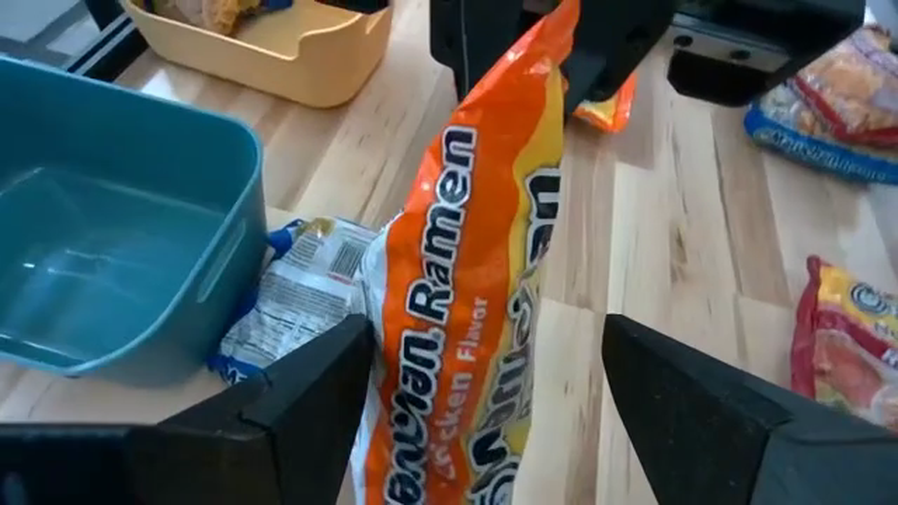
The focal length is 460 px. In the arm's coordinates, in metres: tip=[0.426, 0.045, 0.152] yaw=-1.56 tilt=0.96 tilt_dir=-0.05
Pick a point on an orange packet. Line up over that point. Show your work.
Orange packet: at (470, 267)
Where the gripper would land: (494, 335)
Error right in the image ~ -0.009 m
Error up in the image ~ 0.001 m
Image right, in the arm's axes = (cos(yaw), sin(yaw)) = (cos(-1.56), sin(-1.56)) = (0.011, -1.000)
Image up, in the arm's axes = (-sin(yaw), cos(yaw)) = (1.000, 0.011)
Move = error right * image right + error up * image up = -0.009 * (0.011, -1.000) + 0.001 * (1.000, 0.011) = (0.001, 0.009) m
Goal = tip + move = (0.426, 0.045) + (0.001, 0.009) = (0.427, 0.054) m
Length of the move = sqrt(0.001**2 + 0.009**2) = 0.009 m
Lined up before moving (within 0.02 m)? 0.009 < 0.02, so yes
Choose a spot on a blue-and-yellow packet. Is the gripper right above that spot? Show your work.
Blue-and-yellow packet: at (303, 281)
Where the gripper would land: (494, 335)
Error right in the image ~ -0.082 m
Error up in the image ~ 0.085 m
Image right, in the arm's axes = (cos(yaw), sin(yaw)) = (cos(-1.56), sin(-1.56)) = (0.011, -1.000)
Image up, in the arm's axes = (-sin(yaw), cos(yaw)) = (1.000, 0.011)
Move = error right * image right + error up * image up = -0.082 * (0.011, -1.000) + 0.085 * (1.000, 0.011) = (0.084, 0.083) m
Goal = tip + move = (0.426, 0.045) + (0.084, 0.083) = (0.510, 0.128) m
Length of the move = sqrt(0.084**2 + 0.083**2) = 0.118 m
Lined up (within 0.02 m)? 0.118 >= 0.02, so no
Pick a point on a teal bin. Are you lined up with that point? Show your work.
Teal bin: at (84, 267)
Where the gripper would land: (494, 335)
Error right in the image ~ -0.220 m
Error up in the image ~ 0.101 m
Image right, in the arm's axes = (cos(yaw), sin(yaw)) = (cos(-1.56), sin(-1.56)) = (0.011, -1.000)
Image up, in the arm's axes = (-sin(yaw), cos(yaw)) = (1.000, 0.011)
Move = error right * image right + error up * image up = -0.220 * (0.011, -1.000) + 0.101 * (1.000, 0.011) = (0.099, 0.221) m
Goal = tip + move = (0.426, 0.045) + (0.099, 0.221) = (0.525, 0.266) m
Length of the move = sqrt(0.099**2 + 0.221**2) = 0.242 m
Lined up (within 0.02 m)? 0.242 >= 0.02, so no
